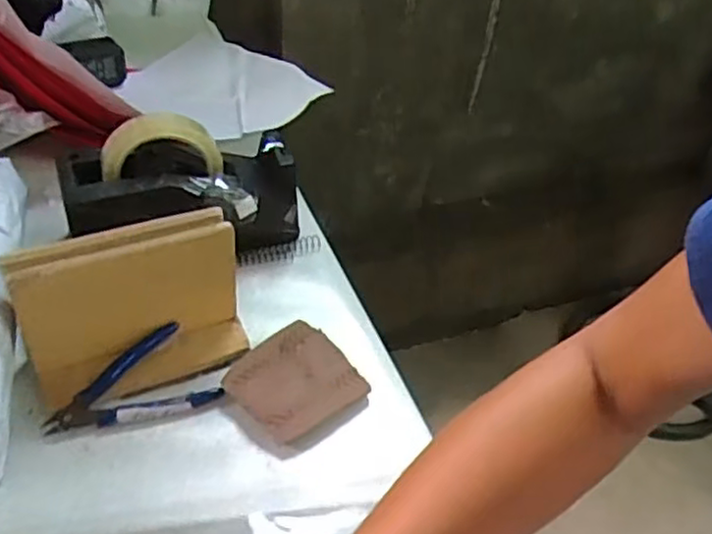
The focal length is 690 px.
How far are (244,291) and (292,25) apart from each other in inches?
25.12

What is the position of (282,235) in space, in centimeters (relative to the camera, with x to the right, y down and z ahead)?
(-7.1, -3.1, 66.6)

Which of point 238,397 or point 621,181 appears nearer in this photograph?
point 238,397

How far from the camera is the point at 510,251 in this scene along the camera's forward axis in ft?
5.750

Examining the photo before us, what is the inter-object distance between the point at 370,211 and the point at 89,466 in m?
0.991

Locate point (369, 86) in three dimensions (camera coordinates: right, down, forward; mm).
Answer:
(25, -321, 1227)

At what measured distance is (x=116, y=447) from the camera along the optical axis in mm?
506

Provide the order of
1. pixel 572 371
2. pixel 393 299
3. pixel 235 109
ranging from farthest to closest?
1. pixel 393 299
2. pixel 235 109
3. pixel 572 371

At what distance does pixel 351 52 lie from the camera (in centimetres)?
117.1

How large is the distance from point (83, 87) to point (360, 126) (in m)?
0.668

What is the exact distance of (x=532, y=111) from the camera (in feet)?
5.174

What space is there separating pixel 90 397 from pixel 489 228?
1.313 meters

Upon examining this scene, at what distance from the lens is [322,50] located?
1.156m

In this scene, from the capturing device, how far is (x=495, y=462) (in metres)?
0.295

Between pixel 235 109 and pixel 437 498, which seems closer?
pixel 437 498

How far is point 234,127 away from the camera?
0.802 meters

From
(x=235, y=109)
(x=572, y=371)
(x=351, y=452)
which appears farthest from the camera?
(x=235, y=109)

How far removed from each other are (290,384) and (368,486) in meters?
0.096

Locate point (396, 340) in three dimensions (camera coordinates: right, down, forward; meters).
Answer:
(0.098, 0.177, 1.667)

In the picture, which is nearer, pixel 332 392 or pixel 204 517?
pixel 204 517

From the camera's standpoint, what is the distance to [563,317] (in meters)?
1.871

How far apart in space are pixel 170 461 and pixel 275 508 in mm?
86

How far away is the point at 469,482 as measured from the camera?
0.953ft
